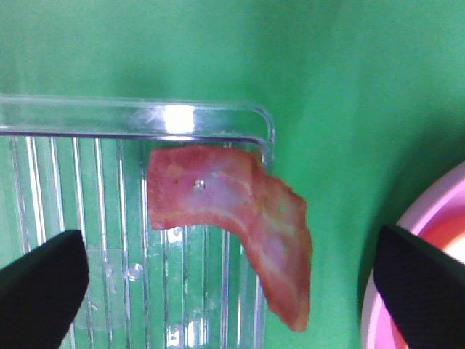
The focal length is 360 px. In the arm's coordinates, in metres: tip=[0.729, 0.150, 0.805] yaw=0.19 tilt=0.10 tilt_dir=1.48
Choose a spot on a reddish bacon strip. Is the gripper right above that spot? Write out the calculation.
Reddish bacon strip: at (200, 185)
Where the gripper would land: (225, 187)
Error right in the picture: about -0.012 m
Error up in the picture: about 0.000 m
Picture right, in the arm's axes = (cos(yaw), sin(yaw)) = (cos(0.19), sin(0.19)) = (0.982, 0.189)
Picture up, in the arm's axes = (-sin(yaw), cos(yaw)) = (-0.189, 0.982)
Move = error right * picture right + error up * picture up = -0.012 * (0.982, 0.189) + 0.000 * (-0.189, 0.982) = (-0.012, -0.002) m
Target = tip + move = (0.729, 0.150) + (-0.012, -0.002) = (0.717, 0.148) m
Distance to move = sqrt((-0.012)^2 + (-0.002)^2) = 0.012 m
Lined up (within 0.02 m)? 0.012 < 0.02, so yes
